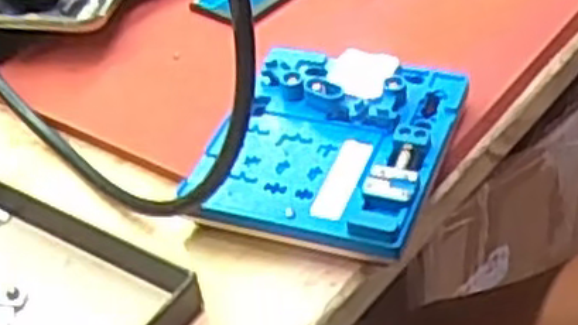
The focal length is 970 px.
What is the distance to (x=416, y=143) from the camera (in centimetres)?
32.9

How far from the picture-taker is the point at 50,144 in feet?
1.234

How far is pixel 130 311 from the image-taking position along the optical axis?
1.010 feet

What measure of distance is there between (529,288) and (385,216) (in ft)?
0.700

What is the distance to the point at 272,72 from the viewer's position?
1.194 ft

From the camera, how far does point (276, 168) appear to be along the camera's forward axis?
33.5 cm

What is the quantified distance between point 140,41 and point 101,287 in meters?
0.133

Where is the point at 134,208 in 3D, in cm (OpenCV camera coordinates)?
(-5.4, 1.6, 34.0)

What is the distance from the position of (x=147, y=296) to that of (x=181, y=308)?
0.019 m

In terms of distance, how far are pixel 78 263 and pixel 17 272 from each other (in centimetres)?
2.0

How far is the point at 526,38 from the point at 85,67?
0.201m

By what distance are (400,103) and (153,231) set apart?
0.099 meters

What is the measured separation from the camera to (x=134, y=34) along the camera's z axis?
0.420m

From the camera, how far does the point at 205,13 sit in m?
0.432

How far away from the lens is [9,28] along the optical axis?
39.7cm

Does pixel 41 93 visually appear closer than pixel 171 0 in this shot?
Yes

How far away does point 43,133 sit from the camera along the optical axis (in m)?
0.379

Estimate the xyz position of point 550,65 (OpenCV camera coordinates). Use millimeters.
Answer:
(106, -39, 391)

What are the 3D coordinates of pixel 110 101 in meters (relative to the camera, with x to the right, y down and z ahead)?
(-0.071, -0.025, 0.387)
